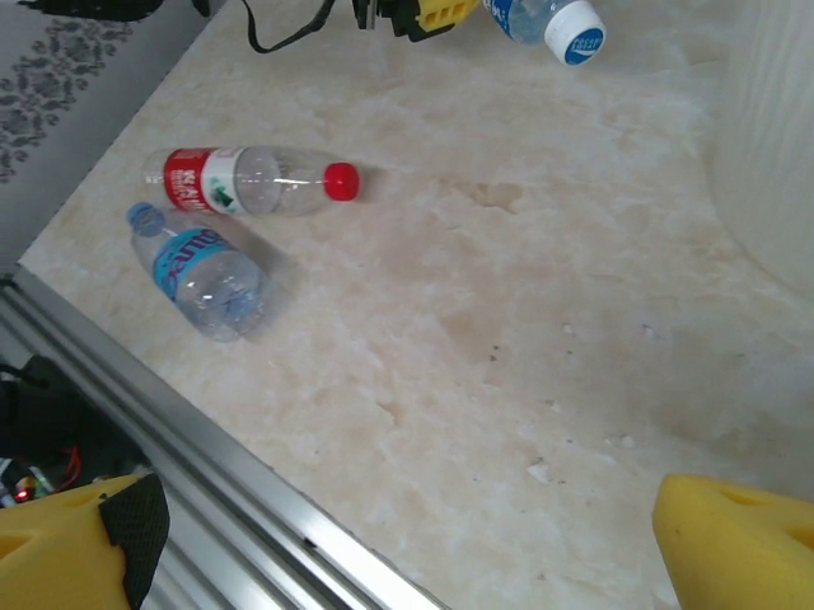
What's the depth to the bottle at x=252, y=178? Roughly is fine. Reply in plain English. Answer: 439 mm from the camera.
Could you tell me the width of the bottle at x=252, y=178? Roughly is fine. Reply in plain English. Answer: Close to 59 mm.
